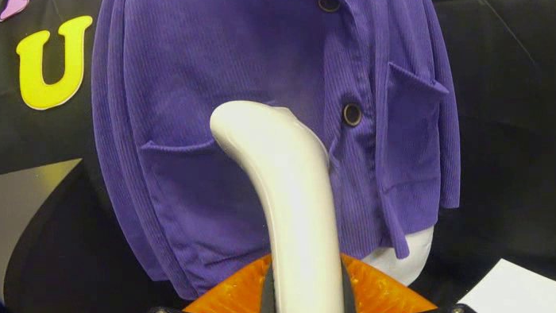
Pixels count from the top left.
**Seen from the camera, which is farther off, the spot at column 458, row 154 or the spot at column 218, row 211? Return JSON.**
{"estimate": "spot at column 458, row 154"}

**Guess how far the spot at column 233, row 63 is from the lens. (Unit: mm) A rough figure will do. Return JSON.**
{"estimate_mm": 214}

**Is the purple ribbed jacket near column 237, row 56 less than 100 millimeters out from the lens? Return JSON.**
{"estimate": false}

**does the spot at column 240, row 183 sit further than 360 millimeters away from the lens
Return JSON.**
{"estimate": false}

